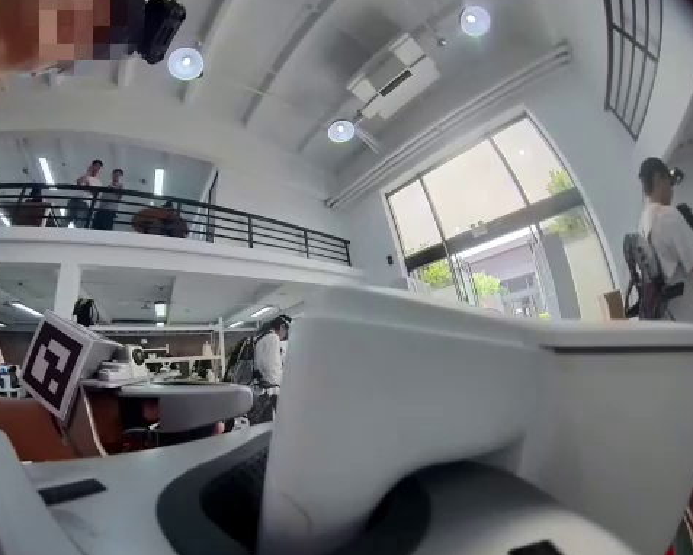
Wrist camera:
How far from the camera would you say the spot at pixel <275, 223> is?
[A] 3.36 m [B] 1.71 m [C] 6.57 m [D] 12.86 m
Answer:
A
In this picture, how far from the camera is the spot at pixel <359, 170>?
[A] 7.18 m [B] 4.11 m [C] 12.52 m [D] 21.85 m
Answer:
B
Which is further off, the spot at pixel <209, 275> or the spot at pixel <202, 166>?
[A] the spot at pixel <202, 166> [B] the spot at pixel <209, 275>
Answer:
A
